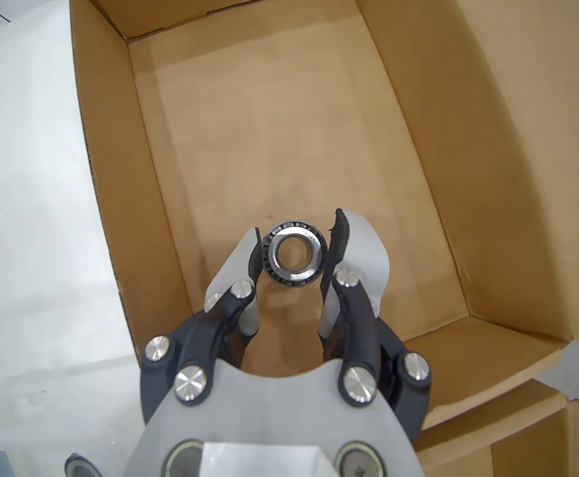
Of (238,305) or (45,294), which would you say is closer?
(238,305)

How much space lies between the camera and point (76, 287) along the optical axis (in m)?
0.171

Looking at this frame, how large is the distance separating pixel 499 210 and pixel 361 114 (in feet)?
0.370

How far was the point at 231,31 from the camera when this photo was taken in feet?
0.546

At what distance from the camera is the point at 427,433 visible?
11.2 cm

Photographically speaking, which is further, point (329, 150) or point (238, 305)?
point (329, 150)

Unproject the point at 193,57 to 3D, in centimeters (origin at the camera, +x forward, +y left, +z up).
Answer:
(16.7, 7.8, 14.7)

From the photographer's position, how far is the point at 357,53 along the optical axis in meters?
0.166

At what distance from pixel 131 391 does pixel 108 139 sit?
0.601 ft

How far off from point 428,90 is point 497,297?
143 mm

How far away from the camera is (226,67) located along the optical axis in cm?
16.7

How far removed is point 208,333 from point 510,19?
0.203 meters

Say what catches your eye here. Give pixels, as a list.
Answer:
- bearing [294,259]

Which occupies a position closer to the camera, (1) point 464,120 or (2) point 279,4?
(1) point 464,120

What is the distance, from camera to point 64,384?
16.9 cm

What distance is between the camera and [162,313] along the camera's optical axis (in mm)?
130

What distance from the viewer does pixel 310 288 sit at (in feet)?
0.547

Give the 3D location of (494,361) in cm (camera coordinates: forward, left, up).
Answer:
(11.9, -11.4, -6.9)
